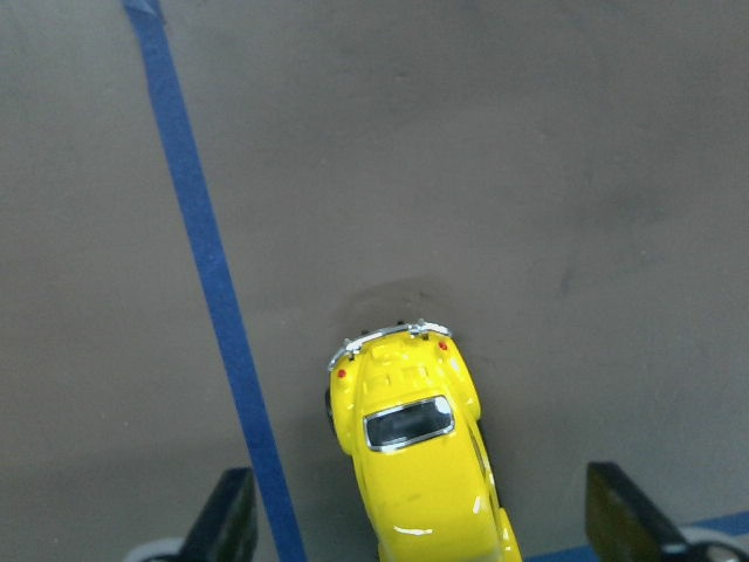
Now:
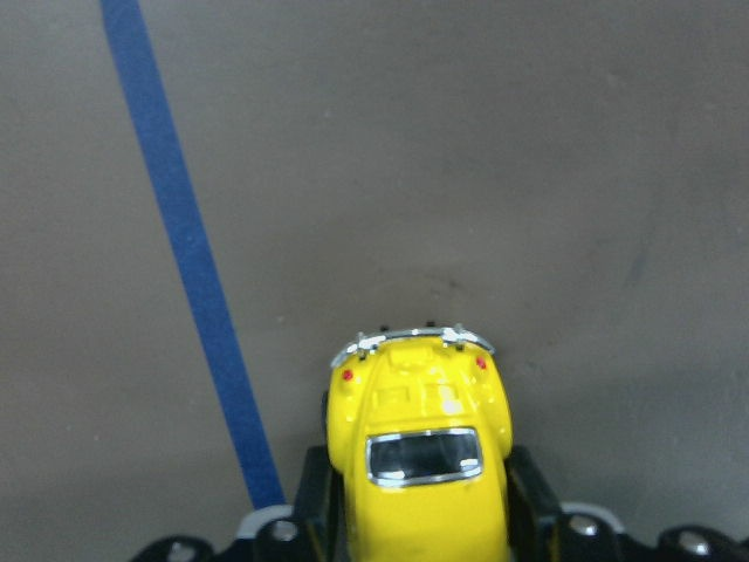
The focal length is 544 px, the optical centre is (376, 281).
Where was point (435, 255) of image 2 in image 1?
[408, 272]
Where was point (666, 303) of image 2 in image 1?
[589, 310]
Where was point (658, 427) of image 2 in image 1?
[586, 410]
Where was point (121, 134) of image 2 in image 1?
[158, 174]
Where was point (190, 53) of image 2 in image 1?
[216, 112]
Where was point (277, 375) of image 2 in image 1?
[280, 369]
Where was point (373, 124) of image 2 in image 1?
[360, 169]
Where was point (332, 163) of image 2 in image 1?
[327, 199]
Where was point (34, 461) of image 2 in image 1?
[71, 444]
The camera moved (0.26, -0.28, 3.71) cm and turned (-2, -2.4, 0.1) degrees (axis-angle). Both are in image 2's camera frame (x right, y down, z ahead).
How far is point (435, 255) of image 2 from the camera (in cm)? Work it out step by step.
In image 1: (408, 272)
Lens distortion: small
With the camera's turn undone = (408, 272) rotated by (2, 2.4, -0.1) degrees = (431, 253)
Shift in x = 431 - 435 = -4 px, too small to triangulate
Depth by eye: about 14.5 cm
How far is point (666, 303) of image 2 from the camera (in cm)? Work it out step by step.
In image 1: (589, 310)
Lens distortion: small
With the camera's turn undone = (589, 310) rotated by (2, 2.4, -0.1) degrees = (615, 291)
Shift in x = 615 - 666 = -51 px
Pixels from centre = 615 - 376 = 239 px
Depth = (focal length * move right - pixels from centre * move ahead) / shift = (544 * 0.26 - 239 * 3.71) / (-51) = (141.44 - 886.69) / (-51) = -745.25 / (-51) = 14.6 cm
